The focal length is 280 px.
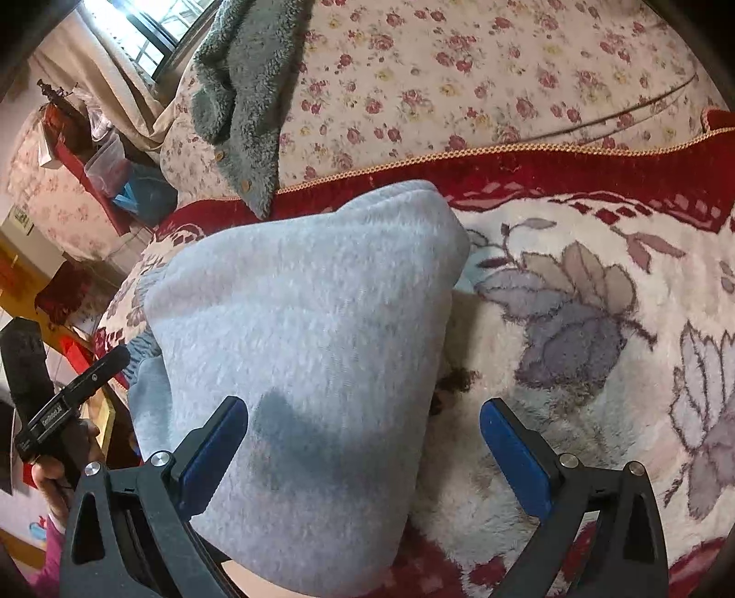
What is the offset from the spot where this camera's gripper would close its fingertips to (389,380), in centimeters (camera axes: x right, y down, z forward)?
(1.0, -1.0, -1.1)

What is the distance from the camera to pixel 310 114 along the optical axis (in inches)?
15.61

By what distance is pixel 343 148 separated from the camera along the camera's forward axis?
39.9cm

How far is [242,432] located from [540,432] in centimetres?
15.3

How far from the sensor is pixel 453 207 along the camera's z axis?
11.73 inches

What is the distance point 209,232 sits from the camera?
581 mm

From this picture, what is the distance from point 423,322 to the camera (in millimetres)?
130

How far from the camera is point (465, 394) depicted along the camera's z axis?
167 millimetres

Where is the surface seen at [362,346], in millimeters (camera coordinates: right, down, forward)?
(-1, 12, 120)

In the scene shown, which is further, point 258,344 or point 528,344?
point 528,344

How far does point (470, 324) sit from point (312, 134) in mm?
422

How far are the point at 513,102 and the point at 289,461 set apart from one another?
428 millimetres

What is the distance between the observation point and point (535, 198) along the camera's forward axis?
0.242m

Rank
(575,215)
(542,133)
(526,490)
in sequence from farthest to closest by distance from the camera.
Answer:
(542,133)
(575,215)
(526,490)

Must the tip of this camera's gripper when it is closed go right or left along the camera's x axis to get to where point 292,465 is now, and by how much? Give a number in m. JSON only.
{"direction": "left", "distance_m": 0.031}

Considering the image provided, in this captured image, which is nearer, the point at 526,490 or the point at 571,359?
the point at 526,490

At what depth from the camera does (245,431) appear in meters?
0.105

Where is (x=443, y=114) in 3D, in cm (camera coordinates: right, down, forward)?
(11.0, -27.6, 30.2)

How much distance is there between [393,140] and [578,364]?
374 mm

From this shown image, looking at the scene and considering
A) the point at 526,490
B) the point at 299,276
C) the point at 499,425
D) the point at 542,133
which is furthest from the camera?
the point at 542,133

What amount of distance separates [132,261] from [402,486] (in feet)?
5.529

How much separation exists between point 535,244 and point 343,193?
1.067 ft

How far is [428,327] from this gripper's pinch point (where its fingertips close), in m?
0.043

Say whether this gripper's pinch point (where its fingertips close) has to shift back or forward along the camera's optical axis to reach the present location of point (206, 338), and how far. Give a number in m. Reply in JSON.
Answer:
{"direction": "forward", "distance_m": 0.022}

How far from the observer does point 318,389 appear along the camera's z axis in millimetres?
116

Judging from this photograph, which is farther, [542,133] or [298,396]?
[542,133]

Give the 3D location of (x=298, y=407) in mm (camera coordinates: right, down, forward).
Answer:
(-28, 39, 115)
